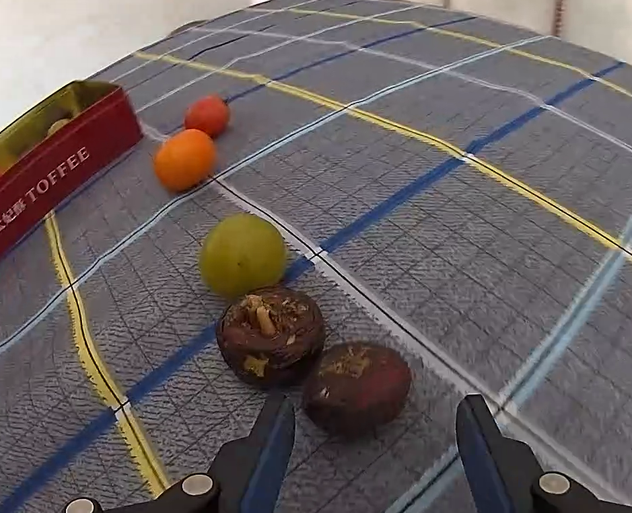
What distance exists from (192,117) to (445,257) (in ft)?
0.685

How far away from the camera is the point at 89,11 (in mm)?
1308

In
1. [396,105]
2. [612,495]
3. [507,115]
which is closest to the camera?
[612,495]

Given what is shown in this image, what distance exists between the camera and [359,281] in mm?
174

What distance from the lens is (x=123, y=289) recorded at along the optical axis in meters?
0.199

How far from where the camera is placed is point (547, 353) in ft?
0.440

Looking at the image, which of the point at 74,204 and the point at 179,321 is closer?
the point at 179,321

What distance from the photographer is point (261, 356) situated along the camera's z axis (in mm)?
136

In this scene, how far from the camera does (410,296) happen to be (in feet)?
0.540

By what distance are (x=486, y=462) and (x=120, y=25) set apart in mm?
1928

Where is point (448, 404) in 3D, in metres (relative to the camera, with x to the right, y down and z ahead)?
(0.045, 0.050, 0.129)

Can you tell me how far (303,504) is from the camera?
115 millimetres

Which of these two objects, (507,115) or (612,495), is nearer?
(612,495)

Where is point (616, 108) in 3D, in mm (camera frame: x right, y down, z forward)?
(240, -131, 259)

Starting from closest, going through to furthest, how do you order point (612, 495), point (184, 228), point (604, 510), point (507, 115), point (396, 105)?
1. point (604, 510)
2. point (612, 495)
3. point (184, 228)
4. point (507, 115)
5. point (396, 105)

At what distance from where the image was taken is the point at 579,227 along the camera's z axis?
175mm

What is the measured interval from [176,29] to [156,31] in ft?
0.304

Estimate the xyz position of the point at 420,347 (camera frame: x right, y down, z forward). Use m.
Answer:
(0.039, 0.034, 0.148)

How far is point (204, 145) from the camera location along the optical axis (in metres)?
0.234

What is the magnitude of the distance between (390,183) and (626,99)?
0.258 meters

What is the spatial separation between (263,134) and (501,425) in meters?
0.238

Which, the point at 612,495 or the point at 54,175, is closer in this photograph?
the point at 612,495

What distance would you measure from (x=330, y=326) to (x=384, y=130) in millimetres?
153
